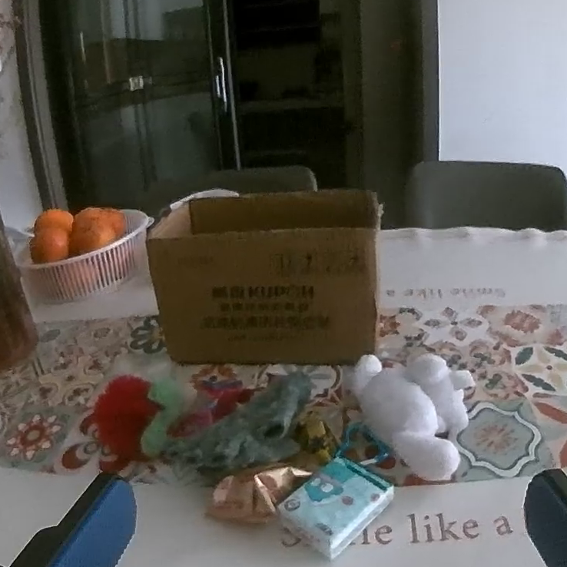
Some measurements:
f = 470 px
Query: To guard the grey-green soft toy against a sideways collision with the blue tissue pack, on which side of the grey-green soft toy should a bumper go, left or right?
Result: right
Query: Interpolating halfway from the grey-green soft toy toward the white plush bear, is the new point to the right or left of where you started?
Result: right
Query: If you read the photo like a line of English text, does the white plush bear come after or before the middle?
Result: after
Query: With x increasing to the right across the image, is the x-coordinate of the copper wrapper less than that of the red-and-green plush strawberry located at (129, 412)?
Result: no
Query: Suppose something hits the red-and-green plush strawberry located at (129, 412) on the side next to the copper wrapper. Does the red-and-green plush strawberry located at (129, 412) move left or right in the image?
Result: left
